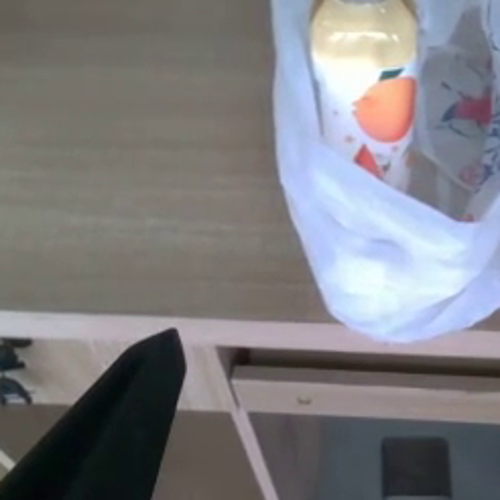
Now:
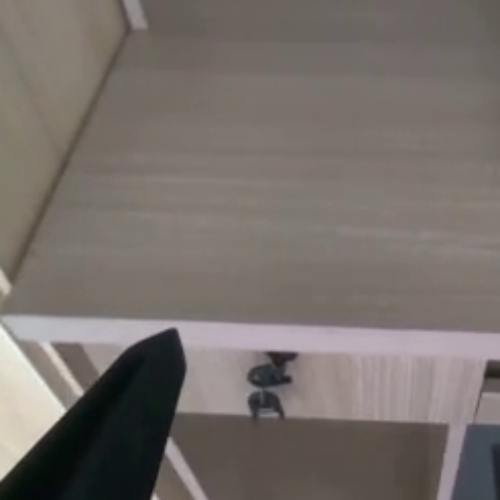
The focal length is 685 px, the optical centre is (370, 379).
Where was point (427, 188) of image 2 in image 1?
[169, 177]
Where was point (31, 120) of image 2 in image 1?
out of view
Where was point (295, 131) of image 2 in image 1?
[57, 122]
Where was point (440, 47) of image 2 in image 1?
[226, 40]
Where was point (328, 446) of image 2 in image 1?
[204, 439]
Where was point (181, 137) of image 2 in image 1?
out of view
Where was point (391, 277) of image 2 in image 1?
[106, 264]
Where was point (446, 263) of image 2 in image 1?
[164, 250]
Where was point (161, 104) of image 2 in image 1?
out of view
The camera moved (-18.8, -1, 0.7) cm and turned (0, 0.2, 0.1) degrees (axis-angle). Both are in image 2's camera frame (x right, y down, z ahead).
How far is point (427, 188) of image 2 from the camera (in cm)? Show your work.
In image 1: (169, 177)
Lens distortion: small
With the camera's turn undone = (169, 177) rotated by (0, -0.2, -0.1) degrees = (166, 177)
Parallax in x = 166 - 427 = -261 px
Pixels from centre = 166 - 370 = -204 px
Depth = (focal length * move right - pixels from centre * move ahead) / parallax = (685 * (-18.8) - (-204) * 0.7) / (-261) = (-12878 - (-142.8)) / (-261) = -12735.2 / (-261) = 48.8 cm
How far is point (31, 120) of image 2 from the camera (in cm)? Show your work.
In image 1: out of view, so can't triangulate
Depth by eye ≈ 46.0 cm
